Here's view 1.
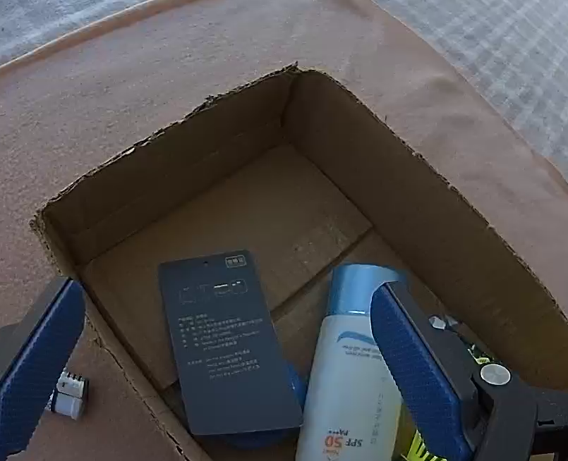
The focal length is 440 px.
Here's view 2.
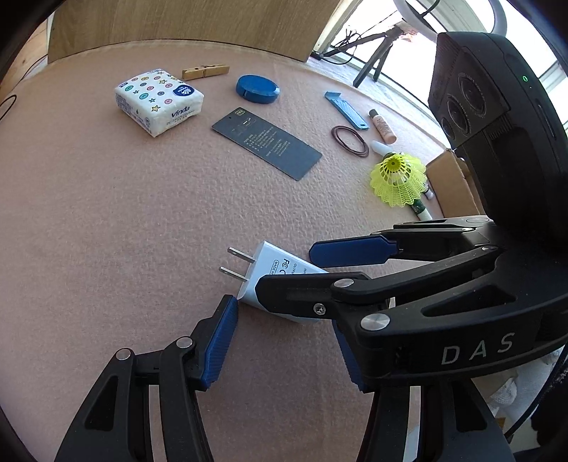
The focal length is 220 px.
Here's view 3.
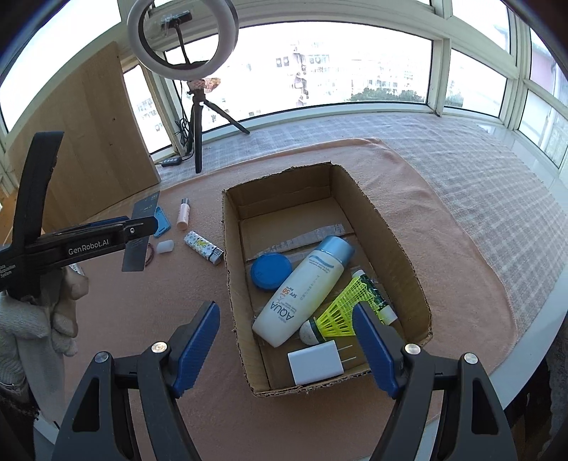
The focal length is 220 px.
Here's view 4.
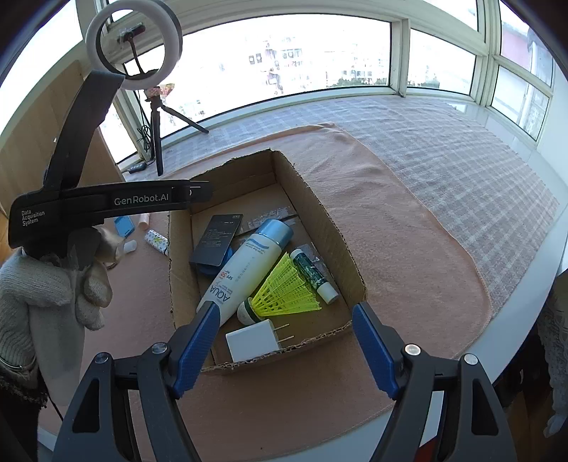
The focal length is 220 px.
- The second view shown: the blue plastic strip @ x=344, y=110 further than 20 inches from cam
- No.
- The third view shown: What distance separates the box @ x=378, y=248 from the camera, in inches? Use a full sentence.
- Judging by eye, the box @ x=378, y=248 is 9.1 inches from the camera.
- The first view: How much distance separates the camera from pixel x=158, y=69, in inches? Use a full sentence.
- Pixel x=158, y=69 sits 11.6 inches from the camera.
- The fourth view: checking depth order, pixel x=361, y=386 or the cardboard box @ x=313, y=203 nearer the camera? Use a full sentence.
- Depth-wise, of pixel x=361, y=386 and the cardboard box @ x=313, y=203, the nearer is pixel x=361, y=386.
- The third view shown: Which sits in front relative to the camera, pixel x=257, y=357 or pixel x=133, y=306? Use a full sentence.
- Of pixel x=133, y=306 and pixel x=257, y=357, the one nearer the lens is pixel x=257, y=357.
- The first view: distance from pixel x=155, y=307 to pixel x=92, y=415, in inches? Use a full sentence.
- The segment joining pixel x=155, y=307 and pixel x=92, y=415 has a length of 2.7 inches.
